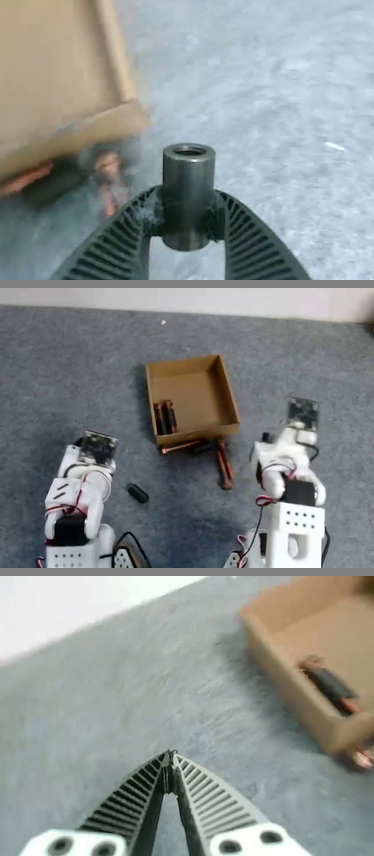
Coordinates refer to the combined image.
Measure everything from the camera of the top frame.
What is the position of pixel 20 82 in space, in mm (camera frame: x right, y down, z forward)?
(-122, -42, 241)

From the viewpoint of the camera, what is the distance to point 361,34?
0.225 m

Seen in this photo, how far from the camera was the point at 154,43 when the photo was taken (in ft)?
0.784

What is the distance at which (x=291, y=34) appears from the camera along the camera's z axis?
0.230 metres

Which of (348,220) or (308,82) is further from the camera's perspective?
(308,82)

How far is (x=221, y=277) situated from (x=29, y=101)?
0.587ft

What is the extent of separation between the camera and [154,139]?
0.222 metres

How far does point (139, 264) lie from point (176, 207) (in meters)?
0.027

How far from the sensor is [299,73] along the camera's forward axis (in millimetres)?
222

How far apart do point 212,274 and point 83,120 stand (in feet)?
0.393

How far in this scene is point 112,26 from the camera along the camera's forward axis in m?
0.185

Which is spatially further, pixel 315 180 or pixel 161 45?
pixel 161 45

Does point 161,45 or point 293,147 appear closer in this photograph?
point 293,147

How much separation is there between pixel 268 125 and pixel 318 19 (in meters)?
0.090

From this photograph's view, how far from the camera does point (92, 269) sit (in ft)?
0.281

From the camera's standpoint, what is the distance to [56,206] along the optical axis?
218 millimetres

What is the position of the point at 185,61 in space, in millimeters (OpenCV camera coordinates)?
(-1, -57, 233)
